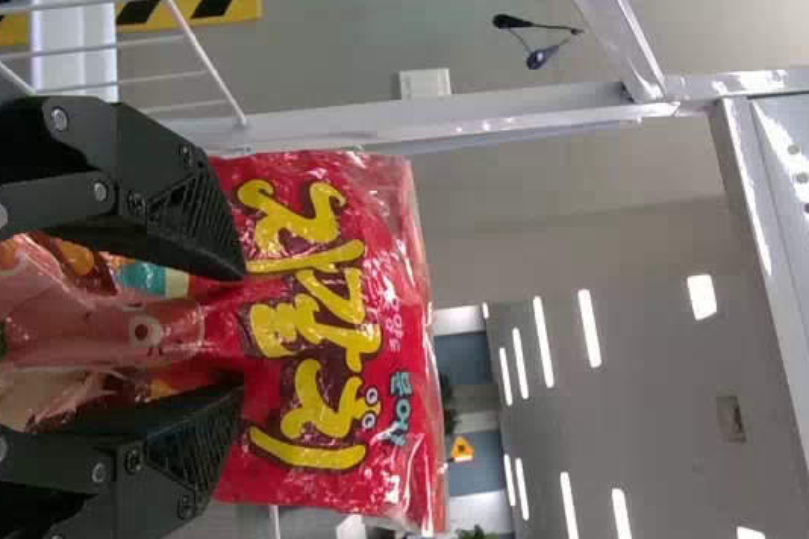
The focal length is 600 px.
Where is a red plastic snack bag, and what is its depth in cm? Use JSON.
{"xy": [326, 327], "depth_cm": 20.6}
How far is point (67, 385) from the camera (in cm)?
17.4
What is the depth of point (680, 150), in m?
1.39
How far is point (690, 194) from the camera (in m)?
1.37
